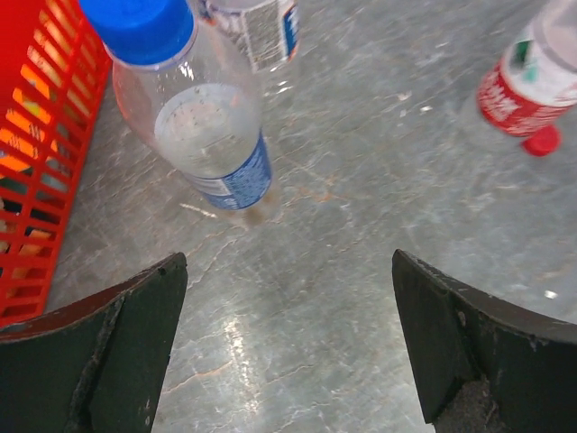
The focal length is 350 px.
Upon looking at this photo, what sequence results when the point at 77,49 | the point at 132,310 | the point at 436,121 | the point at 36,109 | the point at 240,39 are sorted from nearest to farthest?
the point at 132,310
the point at 240,39
the point at 36,109
the point at 77,49
the point at 436,121

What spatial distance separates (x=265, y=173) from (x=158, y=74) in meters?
0.123

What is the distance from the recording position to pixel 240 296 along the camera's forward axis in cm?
31.3

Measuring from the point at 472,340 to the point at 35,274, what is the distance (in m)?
0.333

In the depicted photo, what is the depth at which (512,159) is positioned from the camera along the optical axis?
335mm

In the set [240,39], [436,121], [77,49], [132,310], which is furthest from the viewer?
[436,121]

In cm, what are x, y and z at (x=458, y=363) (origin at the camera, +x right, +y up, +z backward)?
(4.4, -3.9, -9.3)

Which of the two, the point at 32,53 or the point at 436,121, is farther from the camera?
the point at 436,121

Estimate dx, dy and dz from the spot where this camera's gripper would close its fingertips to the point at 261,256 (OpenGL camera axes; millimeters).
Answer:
(-28, -16, -171)

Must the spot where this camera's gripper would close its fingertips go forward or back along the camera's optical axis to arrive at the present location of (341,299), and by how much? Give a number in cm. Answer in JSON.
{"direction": "forward", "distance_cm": 16.2}

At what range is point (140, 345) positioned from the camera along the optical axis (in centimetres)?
10.3

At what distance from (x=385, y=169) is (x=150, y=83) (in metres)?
0.251

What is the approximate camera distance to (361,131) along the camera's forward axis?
1.130 feet

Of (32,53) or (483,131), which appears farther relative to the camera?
(483,131)

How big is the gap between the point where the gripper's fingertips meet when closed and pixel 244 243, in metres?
0.179

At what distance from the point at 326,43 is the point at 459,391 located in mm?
356

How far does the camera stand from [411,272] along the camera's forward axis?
129 mm

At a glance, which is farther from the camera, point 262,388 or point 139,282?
point 262,388

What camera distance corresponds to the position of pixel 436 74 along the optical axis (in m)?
0.356

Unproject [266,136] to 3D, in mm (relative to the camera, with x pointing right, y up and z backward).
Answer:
(-27, 79, -346)

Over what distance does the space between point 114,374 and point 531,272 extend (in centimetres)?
34.1

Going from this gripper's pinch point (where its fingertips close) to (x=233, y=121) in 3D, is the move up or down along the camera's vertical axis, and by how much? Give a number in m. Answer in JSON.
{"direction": "up", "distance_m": 0.063}

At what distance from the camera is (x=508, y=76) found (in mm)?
253

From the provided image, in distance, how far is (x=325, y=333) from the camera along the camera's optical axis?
305mm

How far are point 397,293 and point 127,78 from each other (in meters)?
0.132

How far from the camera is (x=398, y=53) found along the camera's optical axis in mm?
362

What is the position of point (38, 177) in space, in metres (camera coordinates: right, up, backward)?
(-0.200, 0.031, -0.274)
